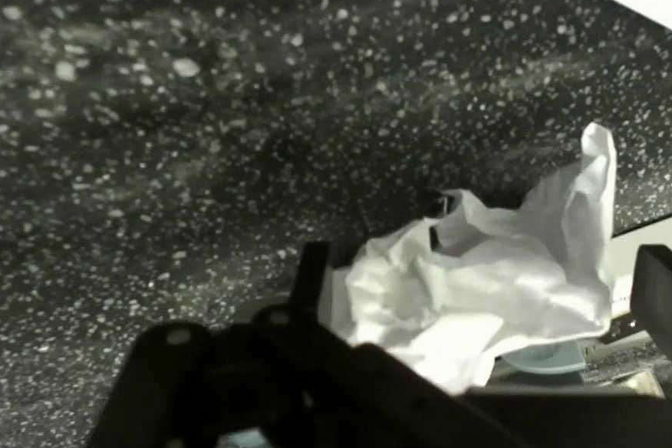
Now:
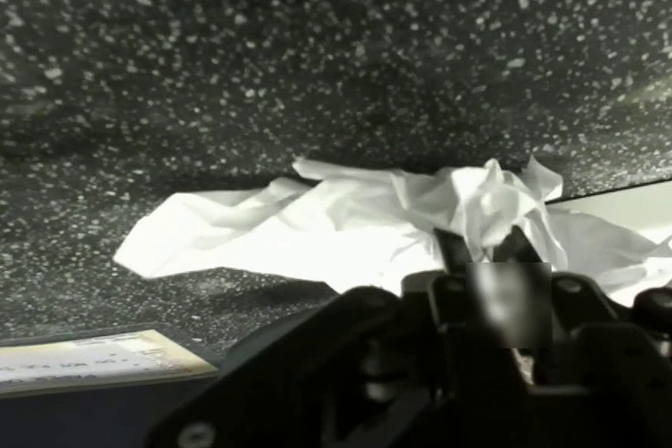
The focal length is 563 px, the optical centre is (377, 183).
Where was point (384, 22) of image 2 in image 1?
[38, 246]
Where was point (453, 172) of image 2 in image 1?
hidden
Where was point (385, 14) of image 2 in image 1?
[34, 241]
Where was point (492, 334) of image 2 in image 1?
on the gripper
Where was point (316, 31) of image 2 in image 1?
out of view
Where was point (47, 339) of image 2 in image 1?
out of view
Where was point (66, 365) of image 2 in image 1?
out of view
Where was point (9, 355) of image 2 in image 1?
out of view
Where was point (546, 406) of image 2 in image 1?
on the gripper
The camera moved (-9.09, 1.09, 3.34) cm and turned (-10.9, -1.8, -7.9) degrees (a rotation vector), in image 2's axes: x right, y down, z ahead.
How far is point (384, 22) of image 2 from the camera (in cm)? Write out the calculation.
Same point in image 1: (38, 246)
Lens distortion: small
Without the rotation = (38, 246) rotated by (10.9, 1.8, 7.9) degrees = (62, 93)
Disparity in x = 62 − 384 = -322 px
Pixels from centre = 62 − 377 = -315 px
Depth = (focal length × move right − pixels from centre × move ahead) ÷ disparity = (563 × (-9.09) − (-315) × 3.34) ÷ (-322) = (-5117.67 − (-1052.1)) ÷ (-322) = -4065.57 ÷ (-322) = 12.6 cm
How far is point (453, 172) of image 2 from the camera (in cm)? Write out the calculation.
Same point in image 1: hidden, so can't triangulate
Depth ≈ 17.0 cm
